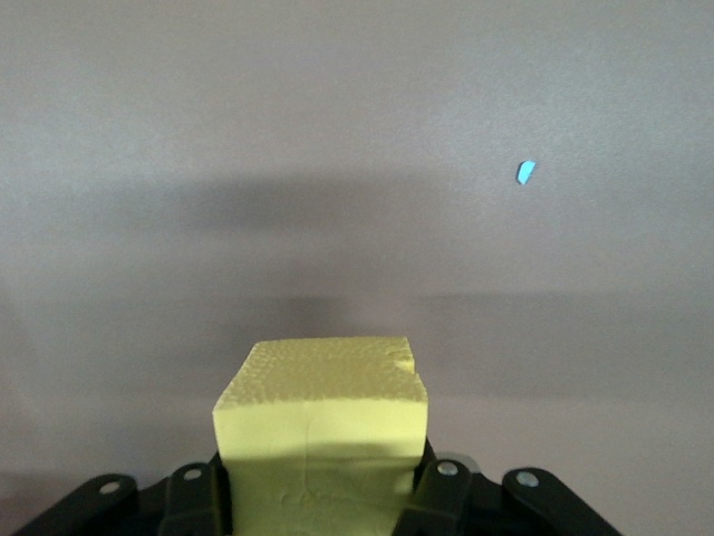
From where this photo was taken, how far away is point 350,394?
approx. 0.117m
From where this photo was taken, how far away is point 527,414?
approx. 0.265m
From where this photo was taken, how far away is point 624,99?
approx. 0.221m
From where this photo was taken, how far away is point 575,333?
approx. 0.251m
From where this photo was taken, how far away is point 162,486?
approx. 0.115m
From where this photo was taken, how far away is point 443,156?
approx. 0.237m
